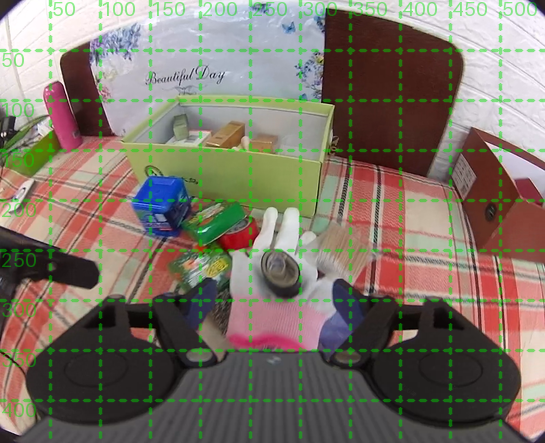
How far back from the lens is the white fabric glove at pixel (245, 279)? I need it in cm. Roughly 22.3 centimeters.
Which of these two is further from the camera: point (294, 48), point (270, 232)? Point (294, 48).
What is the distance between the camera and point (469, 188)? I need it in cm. Roughly 30.6 centimeters.
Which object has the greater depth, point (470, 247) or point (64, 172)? Point (64, 172).
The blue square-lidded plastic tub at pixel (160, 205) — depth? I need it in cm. Roughly 26.1 centimeters.
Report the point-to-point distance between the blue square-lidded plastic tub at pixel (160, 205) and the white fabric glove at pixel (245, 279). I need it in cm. Roughly 12.7 centimeters.
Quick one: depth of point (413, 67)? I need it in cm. Roughly 26.8 centimeters.
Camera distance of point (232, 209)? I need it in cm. Roughly 27.0 centimeters.
